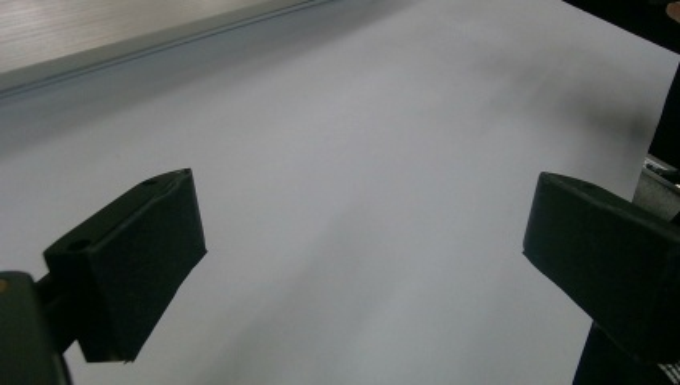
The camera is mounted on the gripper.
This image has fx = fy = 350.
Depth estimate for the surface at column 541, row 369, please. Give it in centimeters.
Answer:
About 16.2 cm.
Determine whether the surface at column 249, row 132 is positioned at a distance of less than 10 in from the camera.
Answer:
Yes.
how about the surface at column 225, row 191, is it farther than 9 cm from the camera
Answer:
Yes.
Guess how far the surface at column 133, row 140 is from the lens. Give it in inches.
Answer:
About 7.5 in.
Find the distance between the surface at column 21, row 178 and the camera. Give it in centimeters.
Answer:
About 16.4 cm.
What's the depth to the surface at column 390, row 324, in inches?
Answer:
About 6.3 in.
